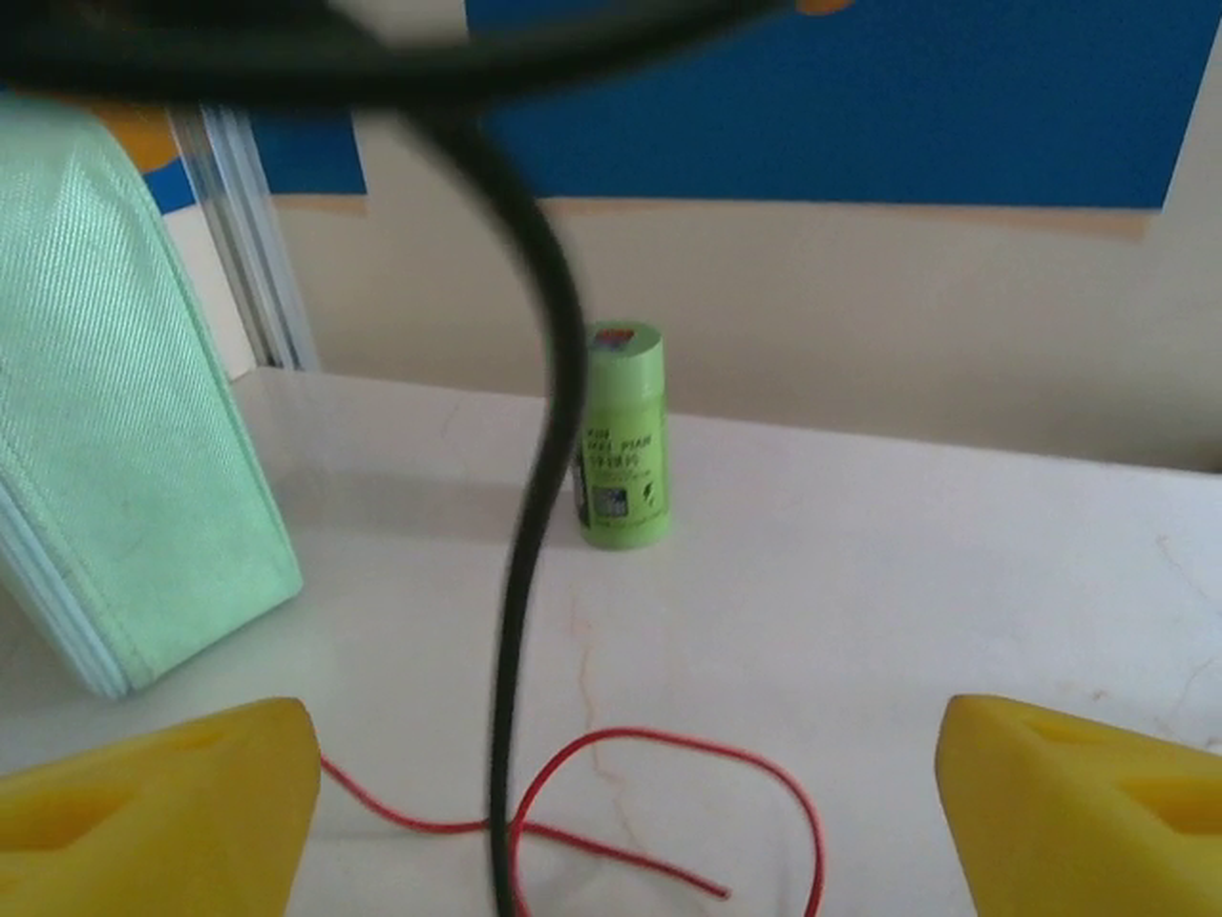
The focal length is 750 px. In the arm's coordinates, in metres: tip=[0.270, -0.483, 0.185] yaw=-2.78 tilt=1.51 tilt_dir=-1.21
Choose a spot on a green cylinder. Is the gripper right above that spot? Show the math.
Green cylinder: at (621, 476)
Where the gripper would land: below the picture
Error right in the picture ~ -0.007 m
Error up in the picture ~ 0.250 m
Picture right, in the arm's axes = (cos(yaw), sin(yaw)) = (cos(-2.78), sin(-2.78)) = (-0.935, -0.354)
Picture up, in the arm's axes = (-sin(yaw), cos(yaw)) = (0.354, -0.935)
Move = error right * picture right + error up * picture up = -0.007 * (-0.935, -0.354) + 0.250 * (0.354, -0.935) = (0.095, -0.231) m
Target = tip + move = (0.270, -0.483) + (0.095, -0.231) = (0.365, -0.714) m
Distance to move = sqrt(0.095**2 + (-0.231)**2) = 0.250 m
Lined up (within 0.02 m)? 0.250 >= 0.02, so no
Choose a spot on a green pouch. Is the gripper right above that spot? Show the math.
Green pouch: at (146, 545)
Where the gripper would land: below the picture
Error right in the picture ~ -0.189 m
Error up in the picture ~ 0.168 m
Picture right, in the arm's axes = (cos(yaw), sin(yaw)) = (cos(-2.78), sin(-2.78)) = (-0.935, -0.354)
Picture up, in the arm's axes = (-sin(yaw), cos(yaw)) = (0.354, -0.935)
Move = error right * picture right + error up * picture up = -0.189 * (-0.935, -0.354) + 0.168 * (0.354, -0.935) = (0.236, -0.090) m
Target = tip + move = (0.270, -0.483) + (0.236, -0.090) = (0.506, -0.573) m
Distance to move = sqrt(0.236**2 + (-0.090)**2) = 0.253 m
Lined up (within 0.02 m)? 0.253 >= 0.02, so no
